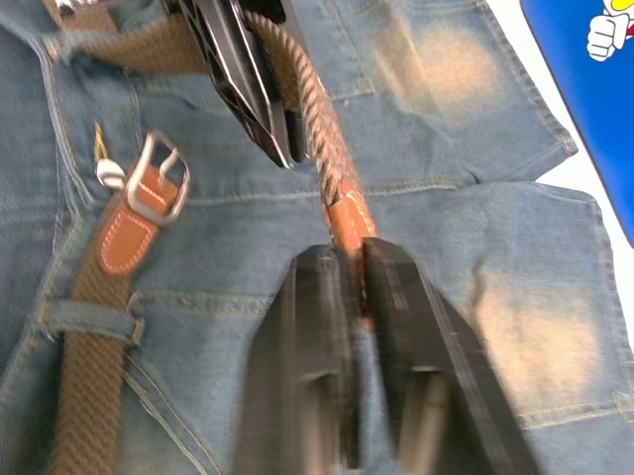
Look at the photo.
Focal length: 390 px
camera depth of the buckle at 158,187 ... 21.1 centimetres.
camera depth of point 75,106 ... 21.5 centimetres.
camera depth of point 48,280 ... 18.1 centimetres.
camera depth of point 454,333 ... 6.6 centimetres.
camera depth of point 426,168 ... 31.8 centimetres.
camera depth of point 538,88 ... 45.0 centimetres.
